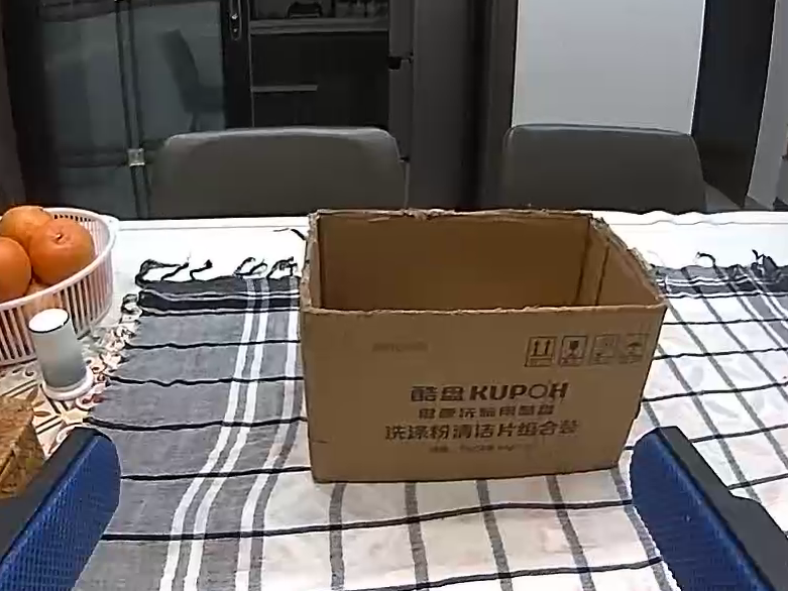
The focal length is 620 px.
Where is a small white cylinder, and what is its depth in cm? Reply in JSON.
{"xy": [65, 373], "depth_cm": 49.2}
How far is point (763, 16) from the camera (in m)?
2.590
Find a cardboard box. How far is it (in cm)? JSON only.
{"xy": [462, 342], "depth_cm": 36.4}
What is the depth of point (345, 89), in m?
3.473
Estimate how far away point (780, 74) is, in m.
2.533
